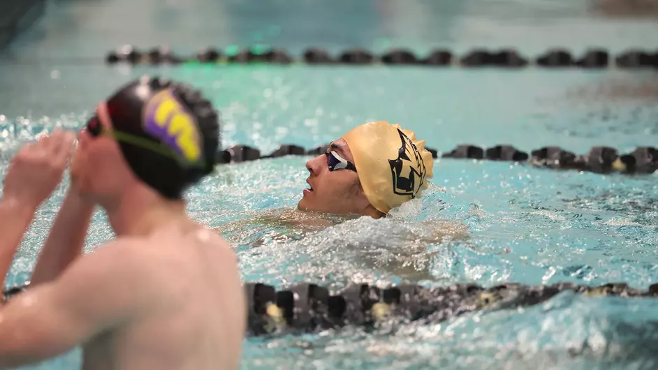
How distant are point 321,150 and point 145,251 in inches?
354

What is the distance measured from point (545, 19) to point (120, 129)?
23.2 m

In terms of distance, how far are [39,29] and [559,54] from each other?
7895mm

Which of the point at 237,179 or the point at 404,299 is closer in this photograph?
the point at 404,299

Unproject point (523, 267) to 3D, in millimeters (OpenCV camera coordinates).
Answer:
(939, 396, 7852)

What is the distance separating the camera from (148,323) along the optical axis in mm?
3359

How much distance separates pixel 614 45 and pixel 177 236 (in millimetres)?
19185

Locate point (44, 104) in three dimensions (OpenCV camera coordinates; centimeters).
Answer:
(-269, -76, 1538)

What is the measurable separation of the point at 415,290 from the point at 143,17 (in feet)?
64.3

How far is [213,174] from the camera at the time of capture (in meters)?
11.3

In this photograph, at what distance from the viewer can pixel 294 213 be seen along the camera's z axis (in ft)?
28.3

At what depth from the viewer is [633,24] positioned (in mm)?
25312

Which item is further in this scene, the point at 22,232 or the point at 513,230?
the point at 513,230

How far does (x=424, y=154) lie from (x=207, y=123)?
5244 mm

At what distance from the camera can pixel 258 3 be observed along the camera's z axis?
1160 inches

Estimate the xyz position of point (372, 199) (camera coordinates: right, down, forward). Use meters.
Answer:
(0.22, 0.07, 8.23)

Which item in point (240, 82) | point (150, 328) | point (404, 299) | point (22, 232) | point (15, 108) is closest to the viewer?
point (150, 328)

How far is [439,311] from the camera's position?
6.62 meters

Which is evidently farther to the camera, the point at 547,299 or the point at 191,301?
the point at 547,299

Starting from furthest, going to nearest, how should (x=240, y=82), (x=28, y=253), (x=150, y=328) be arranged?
(x=240, y=82) > (x=28, y=253) > (x=150, y=328)

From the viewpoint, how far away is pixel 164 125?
3467 mm

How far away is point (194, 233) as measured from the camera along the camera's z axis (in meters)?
3.73

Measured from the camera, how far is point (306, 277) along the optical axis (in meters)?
7.31
